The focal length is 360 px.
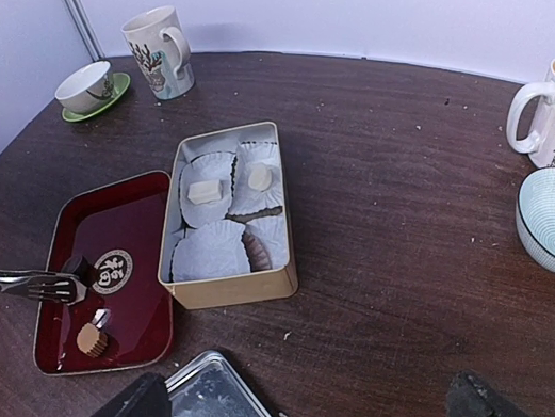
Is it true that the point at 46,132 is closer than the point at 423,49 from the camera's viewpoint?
No

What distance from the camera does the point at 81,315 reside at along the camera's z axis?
33.7 cm

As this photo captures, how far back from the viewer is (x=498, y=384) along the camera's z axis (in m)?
0.226

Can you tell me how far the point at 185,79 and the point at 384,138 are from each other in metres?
0.341

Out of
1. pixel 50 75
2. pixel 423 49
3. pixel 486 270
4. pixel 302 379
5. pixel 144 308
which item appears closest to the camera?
pixel 302 379

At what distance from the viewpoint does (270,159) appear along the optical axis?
0.400 m

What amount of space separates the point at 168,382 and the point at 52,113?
65.1 cm

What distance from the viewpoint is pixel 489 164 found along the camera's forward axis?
363 millimetres

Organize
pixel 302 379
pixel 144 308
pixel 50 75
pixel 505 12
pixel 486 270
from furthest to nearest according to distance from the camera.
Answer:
pixel 50 75 > pixel 505 12 > pixel 144 308 > pixel 486 270 > pixel 302 379

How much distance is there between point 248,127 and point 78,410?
34.8 centimetres

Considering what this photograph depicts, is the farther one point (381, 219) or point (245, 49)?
point (245, 49)

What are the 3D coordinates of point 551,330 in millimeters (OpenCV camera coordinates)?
(235, 107, 238)

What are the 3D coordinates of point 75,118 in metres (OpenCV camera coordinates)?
(-0.370, -0.160, 0.575)

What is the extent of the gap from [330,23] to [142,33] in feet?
1.010

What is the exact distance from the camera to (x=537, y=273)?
27.3cm

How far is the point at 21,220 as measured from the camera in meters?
0.459

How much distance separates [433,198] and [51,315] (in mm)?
429

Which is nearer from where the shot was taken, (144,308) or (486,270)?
(486,270)

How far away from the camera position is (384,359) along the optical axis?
0.862 ft

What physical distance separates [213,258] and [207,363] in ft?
0.341

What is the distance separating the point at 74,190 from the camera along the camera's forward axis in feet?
1.549

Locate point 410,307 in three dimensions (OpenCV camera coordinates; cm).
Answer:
(11.2, 8.5, 28.6)

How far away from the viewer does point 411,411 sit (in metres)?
0.232
